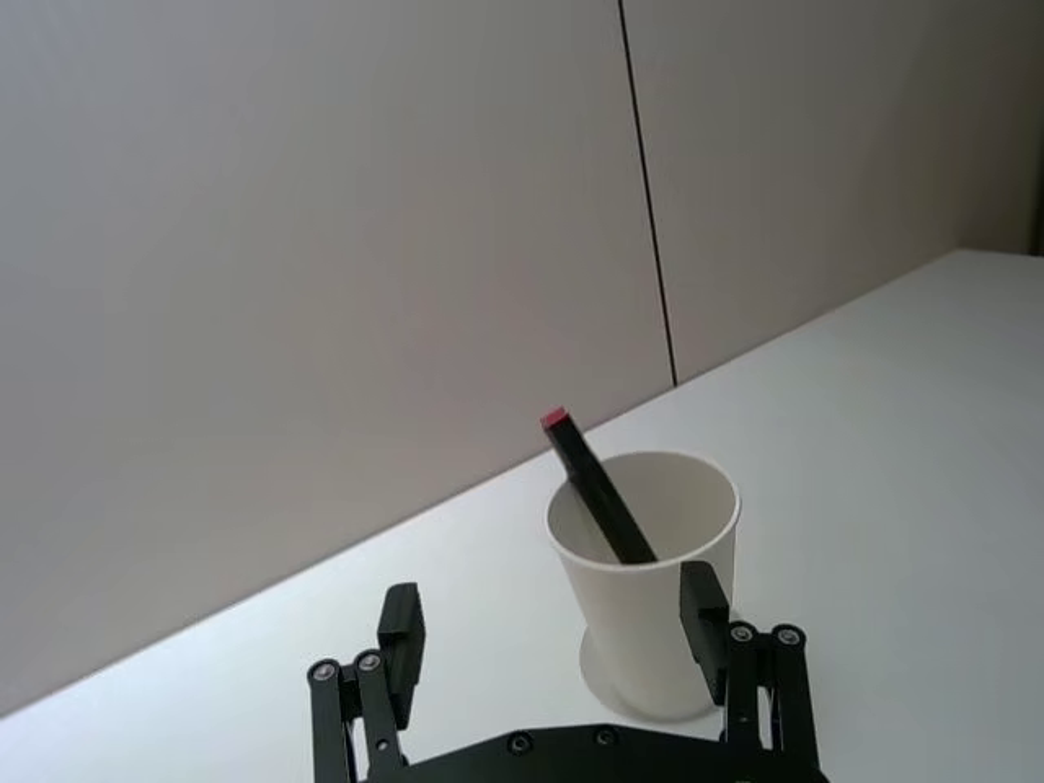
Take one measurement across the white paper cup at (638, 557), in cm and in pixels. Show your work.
Physical size ≈ 12.5 cm
Edge pixels: (624, 701), (649, 452)
Size in the image = sqrt((649 - 624)^2 + (701 - 452)^2) = 250 px
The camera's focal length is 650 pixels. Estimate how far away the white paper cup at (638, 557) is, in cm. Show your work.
Depth = focal length * physical size / size in the image = 650 * 12.5 / 250 = 32.5 cm
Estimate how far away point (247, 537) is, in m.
0.460
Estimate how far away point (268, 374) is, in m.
0.436
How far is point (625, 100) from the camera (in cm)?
50.0
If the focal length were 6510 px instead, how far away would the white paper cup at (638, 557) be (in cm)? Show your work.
Depth = focal length * physical size / size in the image = 6510 * 12.5 / 250 = 325.5 cm
